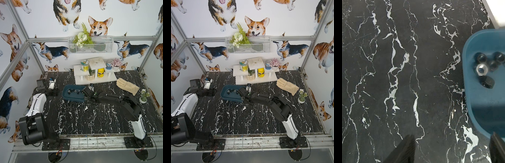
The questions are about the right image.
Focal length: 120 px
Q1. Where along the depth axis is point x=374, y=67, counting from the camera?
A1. Its depth is about 0.282 metres.

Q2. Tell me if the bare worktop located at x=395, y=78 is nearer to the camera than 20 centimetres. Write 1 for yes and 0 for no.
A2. 0

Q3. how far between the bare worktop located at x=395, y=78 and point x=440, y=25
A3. Estimated: 0.146 metres.

